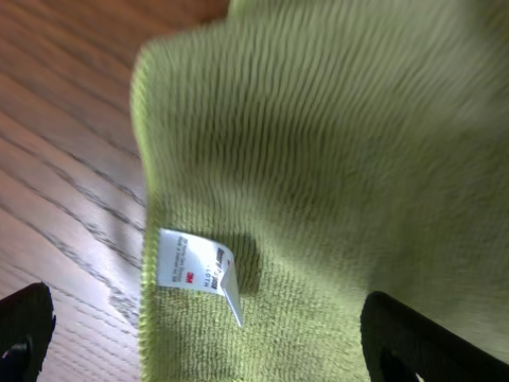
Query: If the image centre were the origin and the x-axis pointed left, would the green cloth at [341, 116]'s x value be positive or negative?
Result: negative
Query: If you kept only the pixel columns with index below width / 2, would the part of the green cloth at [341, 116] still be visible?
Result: no
